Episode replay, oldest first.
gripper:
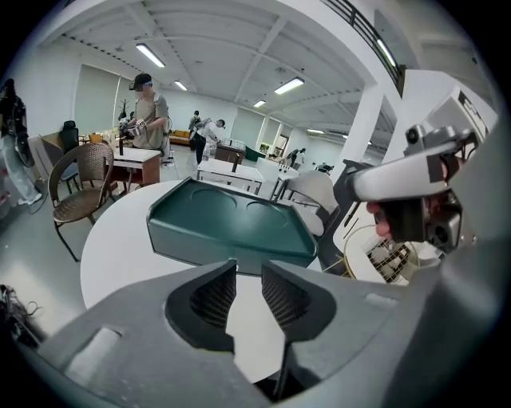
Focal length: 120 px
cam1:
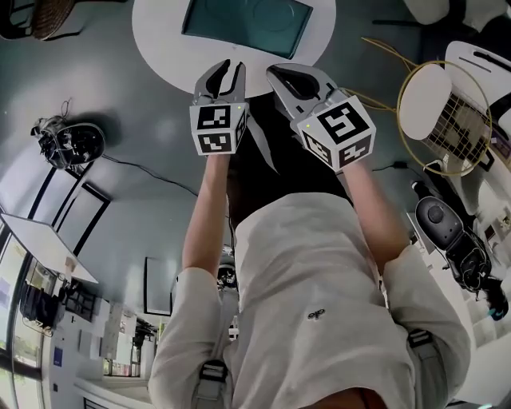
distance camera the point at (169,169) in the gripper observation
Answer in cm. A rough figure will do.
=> 256
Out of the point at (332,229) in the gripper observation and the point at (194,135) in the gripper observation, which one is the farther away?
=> point at (194,135) in the gripper observation
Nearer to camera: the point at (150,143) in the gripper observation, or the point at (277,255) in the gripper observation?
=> point at (277,255) in the gripper observation
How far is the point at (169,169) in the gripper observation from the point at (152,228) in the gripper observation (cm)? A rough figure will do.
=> 319
